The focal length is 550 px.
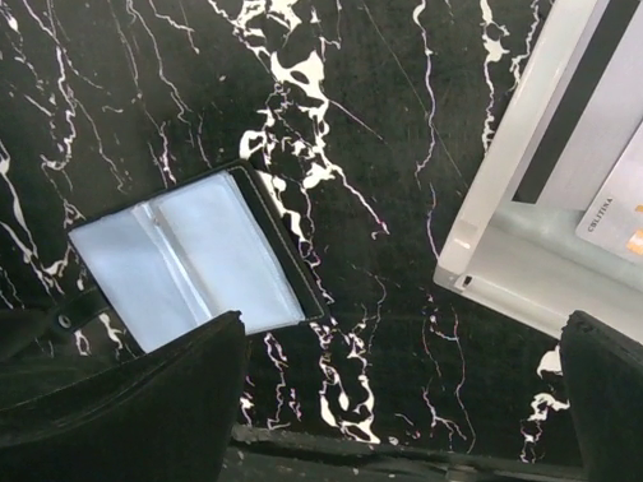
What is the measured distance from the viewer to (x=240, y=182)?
1.030ft

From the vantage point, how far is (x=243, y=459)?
43.8 centimetres

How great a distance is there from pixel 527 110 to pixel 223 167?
0.188 meters

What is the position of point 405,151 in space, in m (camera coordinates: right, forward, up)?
(0.041, 0.266, 0.043)

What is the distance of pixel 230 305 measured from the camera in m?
0.348

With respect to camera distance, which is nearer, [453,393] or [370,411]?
[453,393]

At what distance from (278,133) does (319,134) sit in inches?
0.89

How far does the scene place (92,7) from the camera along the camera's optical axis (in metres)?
0.303

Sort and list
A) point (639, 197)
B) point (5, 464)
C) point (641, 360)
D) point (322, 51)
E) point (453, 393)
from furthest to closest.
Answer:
1. point (453, 393)
2. point (322, 51)
3. point (639, 197)
4. point (641, 360)
5. point (5, 464)

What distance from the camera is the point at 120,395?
0.306ft

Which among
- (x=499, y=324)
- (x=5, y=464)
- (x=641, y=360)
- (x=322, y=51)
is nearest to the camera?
(x=5, y=464)

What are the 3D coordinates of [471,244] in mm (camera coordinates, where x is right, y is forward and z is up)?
(52, 187, -1)

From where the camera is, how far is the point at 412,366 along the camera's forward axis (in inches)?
12.80

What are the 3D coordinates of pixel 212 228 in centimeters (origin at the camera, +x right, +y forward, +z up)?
(-5.9, 32.3, 0.7)

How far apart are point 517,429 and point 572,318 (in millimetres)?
210

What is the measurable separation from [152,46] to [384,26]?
0.411 feet

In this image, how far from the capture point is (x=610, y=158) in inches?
8.52

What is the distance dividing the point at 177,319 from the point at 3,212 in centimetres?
14.3

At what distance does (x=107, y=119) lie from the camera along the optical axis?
0.333 metres

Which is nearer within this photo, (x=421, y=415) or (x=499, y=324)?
(x=499, y=324)

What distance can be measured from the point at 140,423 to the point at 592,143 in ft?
0.632

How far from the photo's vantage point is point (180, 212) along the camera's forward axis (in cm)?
33.0

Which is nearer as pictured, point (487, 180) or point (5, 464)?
point (5, 464)
